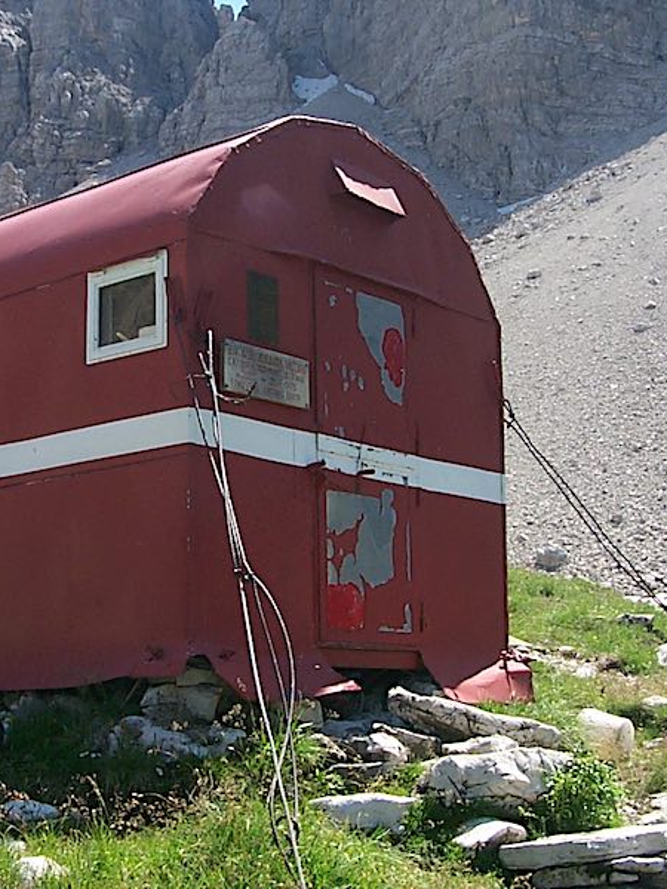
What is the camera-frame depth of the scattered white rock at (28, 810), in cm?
834.4
